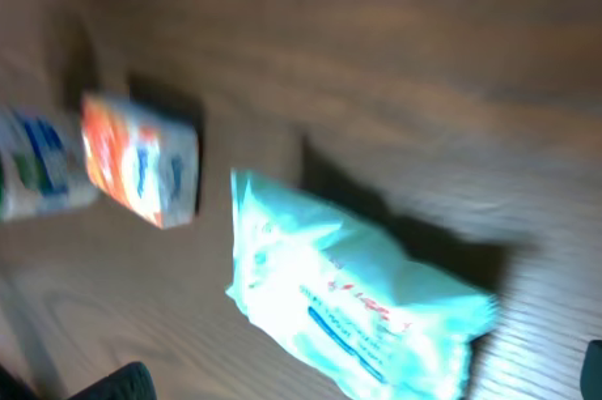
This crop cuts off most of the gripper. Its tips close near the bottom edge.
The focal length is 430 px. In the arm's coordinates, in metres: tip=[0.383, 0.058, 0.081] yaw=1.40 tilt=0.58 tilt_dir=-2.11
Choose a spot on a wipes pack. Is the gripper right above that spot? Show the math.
Wipes pack: at (369, 314)
Where the gripper would land: (451, 299)
Gap right in the picture ≈ -0.028 m
Gap up in the picture ≈ -0.010 m
Picture right, in the arm's axes = (cos(yaw), sin(yaw)) = (cos(1.40), sin(1.40)) = (0.170, 0.985)
Picture up, in the arm's axes = (-sin(yaw), cos(yaw)) = (-0.985, 0.170)
Move = gap right × picture right + gap up × picture up = -0.028 × (0.170, 0.985) + (-0.010) × (-0.985, 0.170) = (0.005, -0.029) m
New position = tip + move = (0.383, 0.058) + (0.005, -0.029) = (0.388, 0.029) m
Length of the move = √(0.005² + (-0.029)²) = 0.029 m
Lined up (within 0.02 m)? 0.029 ≥ 0.02, so no
